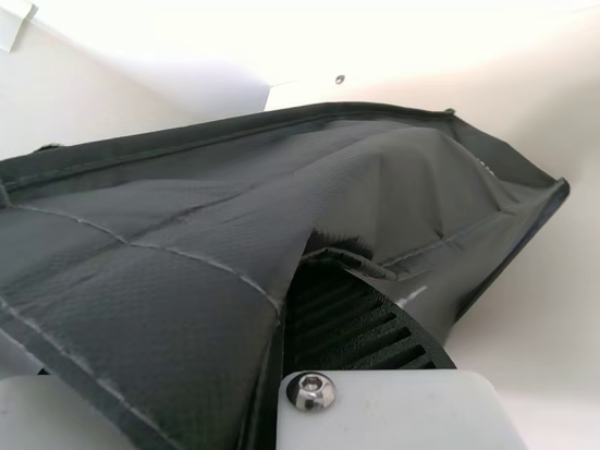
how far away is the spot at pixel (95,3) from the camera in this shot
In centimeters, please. 63.9 cm.
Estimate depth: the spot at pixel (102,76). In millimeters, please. 819 mm.
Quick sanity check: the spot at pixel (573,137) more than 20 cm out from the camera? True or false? True.
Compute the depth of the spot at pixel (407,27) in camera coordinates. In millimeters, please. 530 mm.
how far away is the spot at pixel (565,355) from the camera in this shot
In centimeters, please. 35.7 cm.
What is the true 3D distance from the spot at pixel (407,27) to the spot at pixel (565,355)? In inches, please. 15.9 in.
